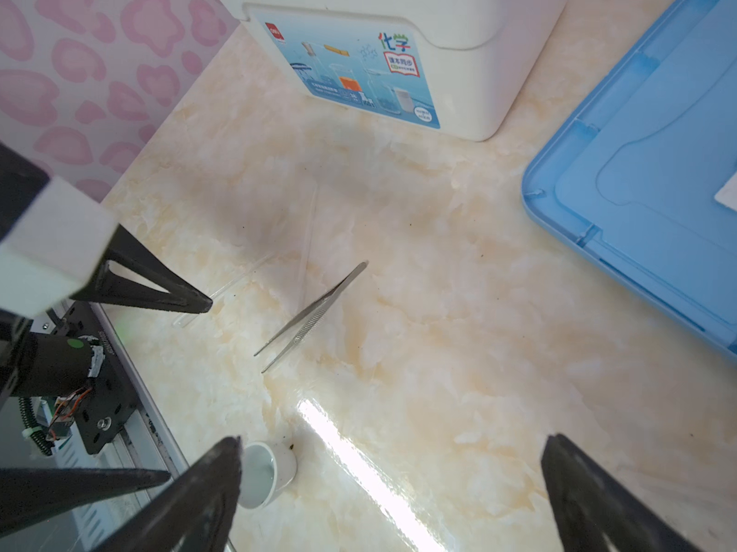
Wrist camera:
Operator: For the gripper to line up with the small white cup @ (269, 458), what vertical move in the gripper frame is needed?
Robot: 14.9 centimetres down.
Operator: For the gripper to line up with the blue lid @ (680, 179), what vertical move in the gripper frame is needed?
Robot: 4.6 centimetres up.
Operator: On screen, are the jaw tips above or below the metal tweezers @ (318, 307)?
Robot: Below.
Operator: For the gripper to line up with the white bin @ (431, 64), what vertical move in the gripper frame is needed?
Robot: 11.7 centimetres up.
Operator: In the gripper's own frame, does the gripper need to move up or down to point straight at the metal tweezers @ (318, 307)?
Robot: Down.
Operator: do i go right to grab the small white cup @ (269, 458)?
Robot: No.
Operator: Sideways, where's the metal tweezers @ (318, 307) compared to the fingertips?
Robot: 6.8 centimetres left.
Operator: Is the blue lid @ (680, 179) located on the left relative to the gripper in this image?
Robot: No.
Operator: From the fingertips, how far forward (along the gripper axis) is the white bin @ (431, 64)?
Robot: 21.0 centimetres.
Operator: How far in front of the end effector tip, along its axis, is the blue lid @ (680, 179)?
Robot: 16.9 centimetres.
